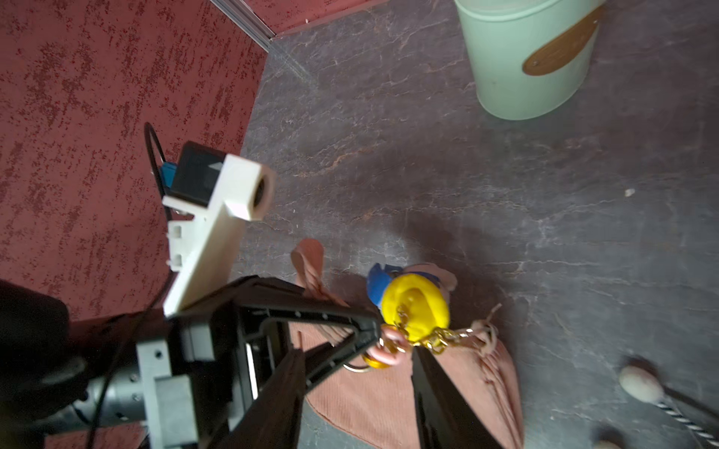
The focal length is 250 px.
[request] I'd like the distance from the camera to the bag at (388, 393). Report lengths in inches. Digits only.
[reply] 11.3
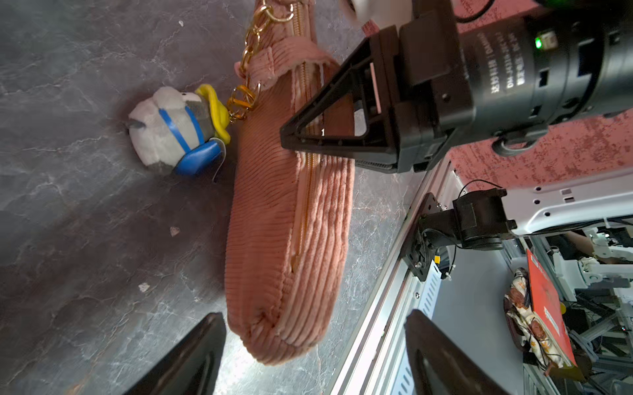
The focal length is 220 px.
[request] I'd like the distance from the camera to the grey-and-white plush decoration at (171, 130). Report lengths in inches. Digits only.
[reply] 7.3
